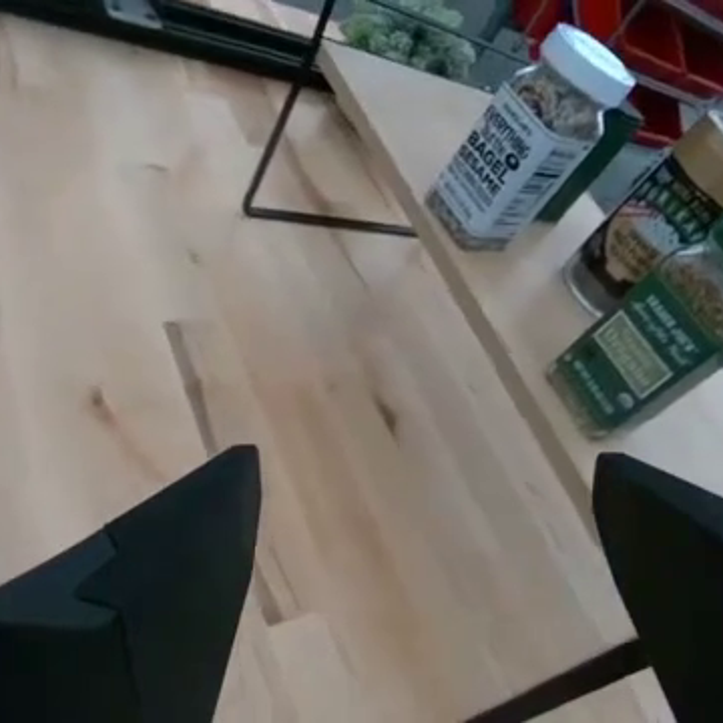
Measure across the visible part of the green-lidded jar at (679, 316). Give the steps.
Actual span ≈ 4.7 cm
Endpoints: (647, 273), (717, 368)
Apparent span = √((717 − 647)² + (368 − 273)²) = 118 px
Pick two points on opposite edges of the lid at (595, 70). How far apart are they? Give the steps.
Actual span ≈ 4.3 cm
Endpoints: (550, 35), (626, 95)
Apparent span = √((626 − 550)² + (95 − 35)²) = 97 px
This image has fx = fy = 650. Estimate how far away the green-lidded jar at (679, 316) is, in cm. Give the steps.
Distance from the camera = focal length × actual span / apparent span = 650 × 4.7 / 118 = 25.9 cm
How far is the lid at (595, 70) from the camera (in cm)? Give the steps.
Distance from the camera = focal length × actual span / apparent span = 650 × 4.3 / 97 = 28.8 cm
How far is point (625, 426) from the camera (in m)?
0.295
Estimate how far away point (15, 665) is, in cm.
4.4
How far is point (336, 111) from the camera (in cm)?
70.3
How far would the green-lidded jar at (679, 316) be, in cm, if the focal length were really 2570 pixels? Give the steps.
Distance from the camera = focal length × actual span / apparent span = 2570 × 4.7 / 118 = 102.4 cm
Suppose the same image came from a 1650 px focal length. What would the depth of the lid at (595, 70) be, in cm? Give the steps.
Distance from the camera = focal length × actual span / apparent span = 1650 × 4.3 / 97 = 73.1 cm
